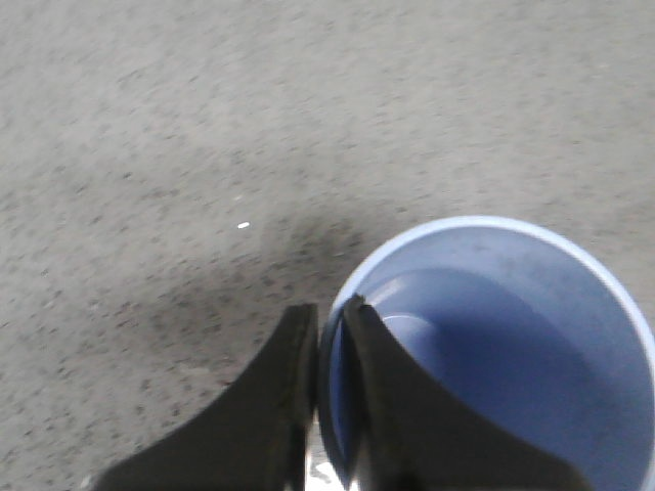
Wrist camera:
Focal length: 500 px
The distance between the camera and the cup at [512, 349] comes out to 16 cm.
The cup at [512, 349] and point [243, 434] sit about 12 cm from each other.
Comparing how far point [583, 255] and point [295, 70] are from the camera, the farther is point [295, 70].
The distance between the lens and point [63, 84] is 26 cm.
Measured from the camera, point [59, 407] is 22 cm away.
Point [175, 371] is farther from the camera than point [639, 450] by 11 cm.
